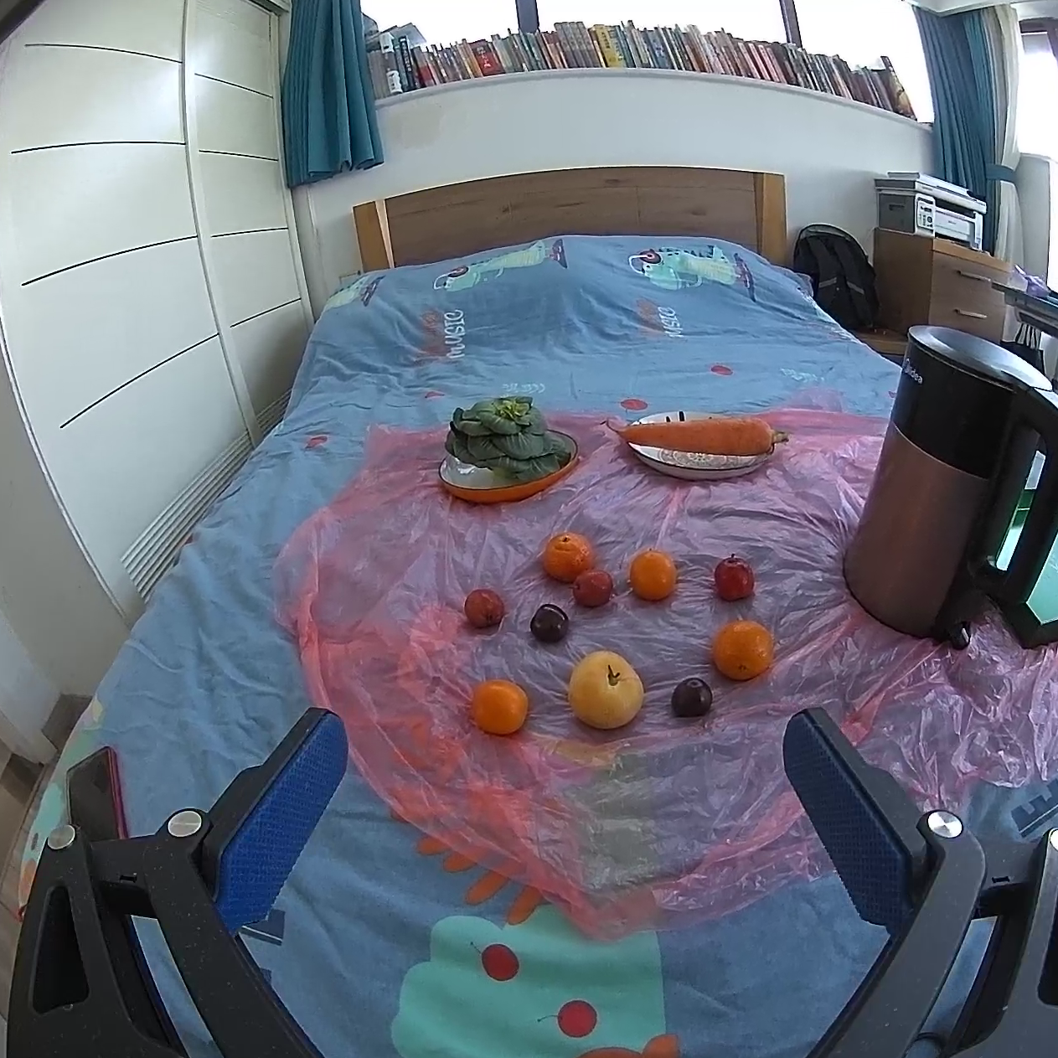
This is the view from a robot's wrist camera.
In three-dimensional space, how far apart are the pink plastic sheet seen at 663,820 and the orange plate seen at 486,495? 39.2cm.
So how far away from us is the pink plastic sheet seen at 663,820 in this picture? 27.1cm.
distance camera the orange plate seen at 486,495 55.9cm.
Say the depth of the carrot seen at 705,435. 58.7cm.
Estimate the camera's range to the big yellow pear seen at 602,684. 32.9cm.
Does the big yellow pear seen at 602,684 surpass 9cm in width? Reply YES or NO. NO.
